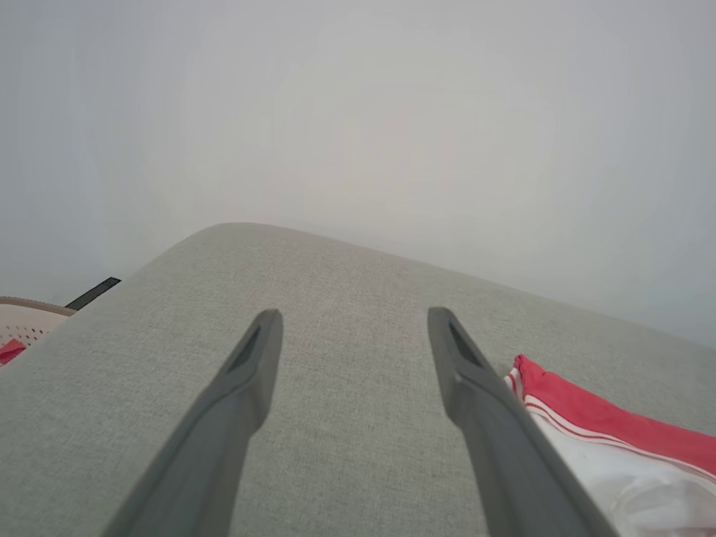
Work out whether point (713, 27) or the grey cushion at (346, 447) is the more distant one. It would be point (713, 27).
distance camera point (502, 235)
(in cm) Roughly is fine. Around 63 cm.
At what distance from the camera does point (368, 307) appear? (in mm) 367 mm or so.
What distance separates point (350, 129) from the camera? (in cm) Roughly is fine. Maybe 59 cm.
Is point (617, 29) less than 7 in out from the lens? no
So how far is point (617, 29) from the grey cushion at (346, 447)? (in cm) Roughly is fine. Estimated: 58 cm.
